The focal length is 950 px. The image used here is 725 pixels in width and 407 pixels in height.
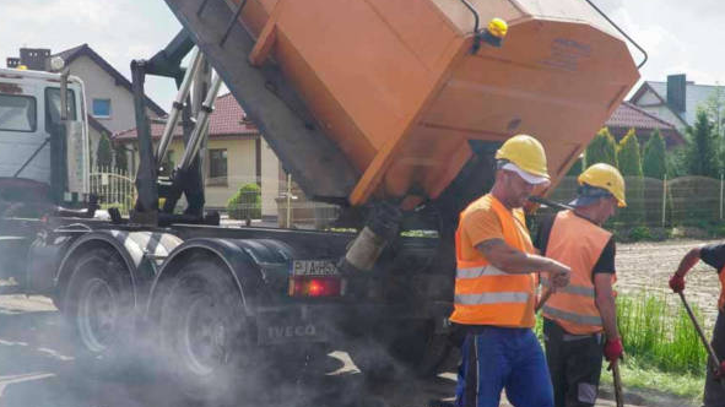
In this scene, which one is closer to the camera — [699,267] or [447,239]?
[447,239]

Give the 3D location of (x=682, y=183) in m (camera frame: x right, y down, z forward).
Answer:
(7.73, -0.48, 23.41)

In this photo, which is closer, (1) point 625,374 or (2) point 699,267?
(1) point 625,374

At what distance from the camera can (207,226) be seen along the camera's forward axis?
7454 mm

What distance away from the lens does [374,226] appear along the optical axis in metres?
5.64

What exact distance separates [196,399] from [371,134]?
6.93ft

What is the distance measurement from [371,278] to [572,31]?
6.37 ft

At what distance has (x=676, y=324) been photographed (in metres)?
7.77

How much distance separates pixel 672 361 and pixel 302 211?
124 inches

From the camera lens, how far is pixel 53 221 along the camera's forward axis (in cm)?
840

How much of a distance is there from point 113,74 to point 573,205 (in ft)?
125

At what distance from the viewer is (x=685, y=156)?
25.8m

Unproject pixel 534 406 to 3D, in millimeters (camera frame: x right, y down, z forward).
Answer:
(766, 909, 4267)

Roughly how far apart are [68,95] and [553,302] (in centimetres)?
671

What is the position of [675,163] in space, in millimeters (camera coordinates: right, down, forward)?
(8733, -1108, 27057)

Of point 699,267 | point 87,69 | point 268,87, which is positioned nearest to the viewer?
point 268,87

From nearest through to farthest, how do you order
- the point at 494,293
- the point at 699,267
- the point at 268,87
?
the point at 494,293, the point at 268,87, the point at 699,267

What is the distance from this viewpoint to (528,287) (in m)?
4.27

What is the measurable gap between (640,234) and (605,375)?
15.1m

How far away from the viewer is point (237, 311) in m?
5.78

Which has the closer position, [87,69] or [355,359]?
[355,359]

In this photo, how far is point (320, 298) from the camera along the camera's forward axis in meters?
5.87

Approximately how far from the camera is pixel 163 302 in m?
6.37
